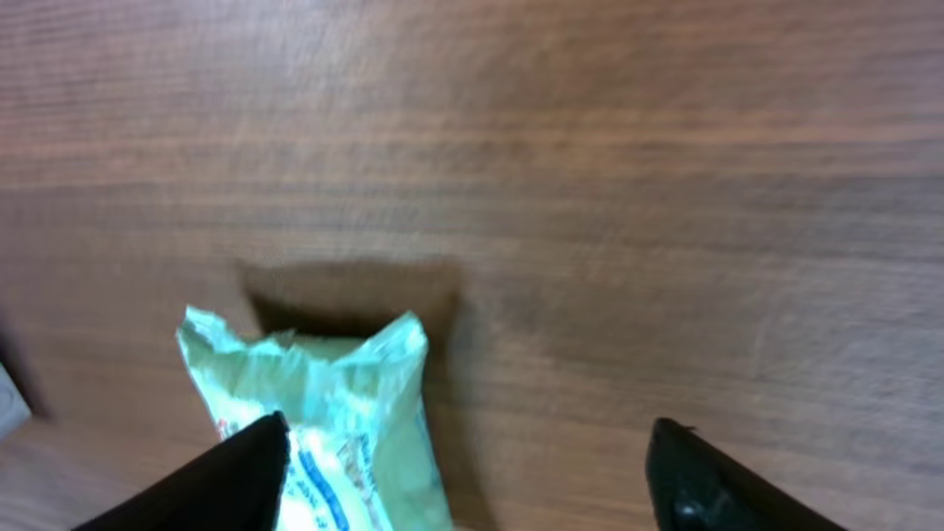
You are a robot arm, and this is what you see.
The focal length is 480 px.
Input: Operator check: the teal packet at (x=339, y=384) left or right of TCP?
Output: Left.
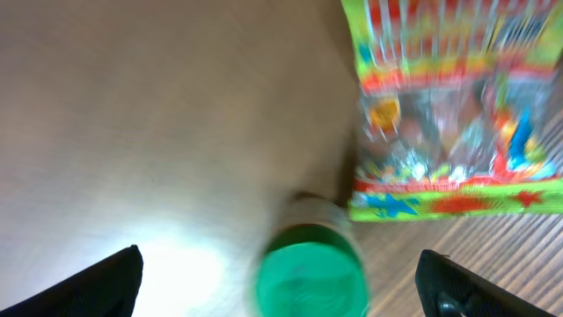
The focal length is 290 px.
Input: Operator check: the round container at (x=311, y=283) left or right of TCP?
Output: Right.
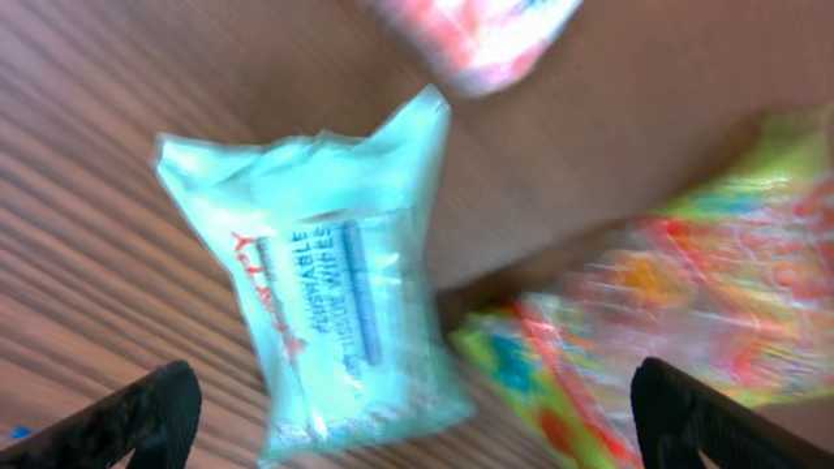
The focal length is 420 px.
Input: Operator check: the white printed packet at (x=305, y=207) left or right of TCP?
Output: Left.
